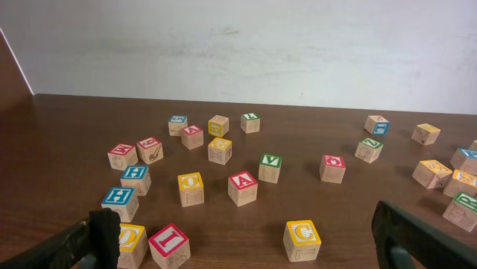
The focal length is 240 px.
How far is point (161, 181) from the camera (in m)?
0.362
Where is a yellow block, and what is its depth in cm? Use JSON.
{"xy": [302, 230], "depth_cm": 26.1}
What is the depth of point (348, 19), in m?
0.520
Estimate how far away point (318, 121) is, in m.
0.556
